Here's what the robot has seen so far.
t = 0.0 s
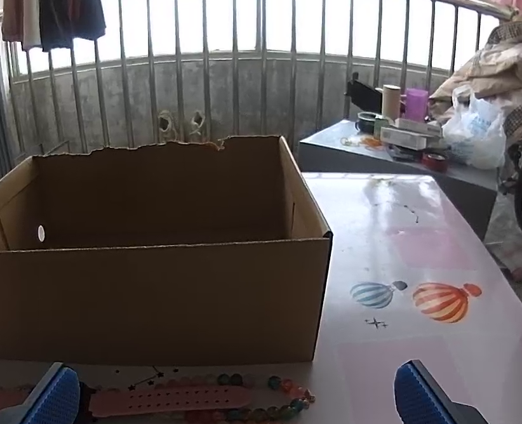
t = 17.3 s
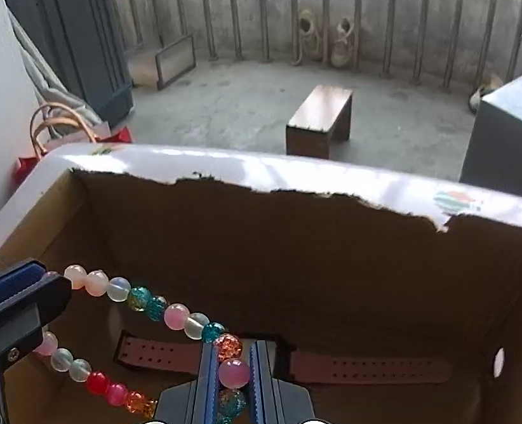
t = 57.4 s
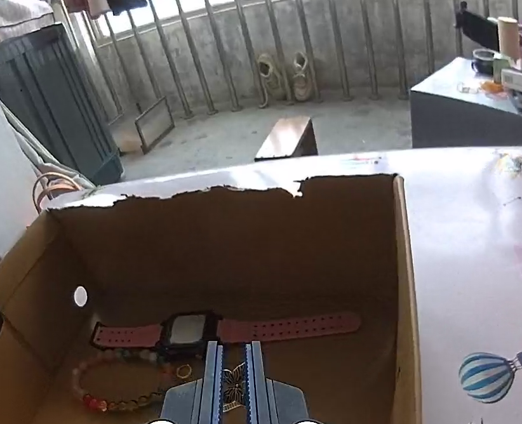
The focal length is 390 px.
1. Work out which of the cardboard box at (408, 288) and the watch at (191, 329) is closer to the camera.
The cardboard box is nearer.
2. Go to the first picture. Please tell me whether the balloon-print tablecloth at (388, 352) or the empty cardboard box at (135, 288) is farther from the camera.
The balloon-print tablecloth, by depth.
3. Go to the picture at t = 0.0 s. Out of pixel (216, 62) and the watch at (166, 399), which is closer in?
That would be the watch at (166, 399).
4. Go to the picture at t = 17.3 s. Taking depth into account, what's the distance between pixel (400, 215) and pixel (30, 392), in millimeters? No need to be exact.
About 235 mm, straight-line.
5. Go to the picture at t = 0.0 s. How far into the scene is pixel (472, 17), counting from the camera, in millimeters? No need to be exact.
Roughly 1734 mm from the viewpoint.
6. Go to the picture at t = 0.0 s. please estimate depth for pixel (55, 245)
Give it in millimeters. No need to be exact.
Approximately 420 mm.
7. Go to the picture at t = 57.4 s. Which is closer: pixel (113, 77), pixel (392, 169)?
I'd say pixel (392, 169).
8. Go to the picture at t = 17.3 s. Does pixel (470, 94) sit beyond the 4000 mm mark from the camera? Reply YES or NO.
NO
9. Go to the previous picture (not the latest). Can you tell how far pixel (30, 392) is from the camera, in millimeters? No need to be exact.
Pixel (30, 392) sits about 189 mm away.
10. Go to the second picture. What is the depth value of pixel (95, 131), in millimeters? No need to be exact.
Depth: 1004 mm.
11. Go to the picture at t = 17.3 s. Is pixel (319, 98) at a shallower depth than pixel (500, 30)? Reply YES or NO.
YES
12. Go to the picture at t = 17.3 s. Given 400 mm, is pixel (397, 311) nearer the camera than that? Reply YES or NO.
YES
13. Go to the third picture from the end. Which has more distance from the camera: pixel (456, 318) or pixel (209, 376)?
The more distant is pixel (456, 318).
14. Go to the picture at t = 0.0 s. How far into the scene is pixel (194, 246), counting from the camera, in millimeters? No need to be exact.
It's roughly 222 mm from the lens.
